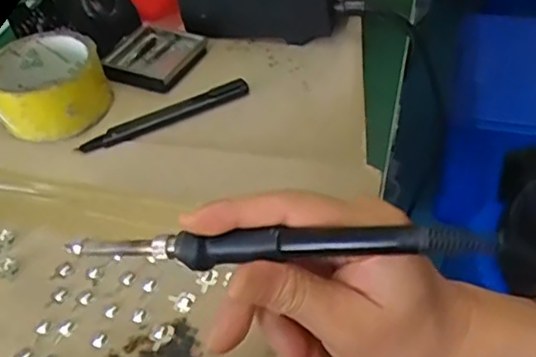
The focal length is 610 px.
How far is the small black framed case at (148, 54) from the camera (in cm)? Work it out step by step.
Edge pixels: (102, 62), (207, 41)
Physical span across the view ≈ 9.4 cm
Span in pixels = √((207 - 102)² + (62 - 41)²) = 107 px
Depth = focal length · physical span / span in pixels = 610 · 9.4 / 107 = 53.6 cm
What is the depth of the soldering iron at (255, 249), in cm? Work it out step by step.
Edge pixels: (76, 254), (461, 230)
Physical span across the view ≈ 17.2 cm
Span in pixels = √((461 - 76)² + (254 - 230)²) = 386 px
Depth = focal length · physical span / span in pixels = 610 · 17.2 / 386 = 27.2 cm
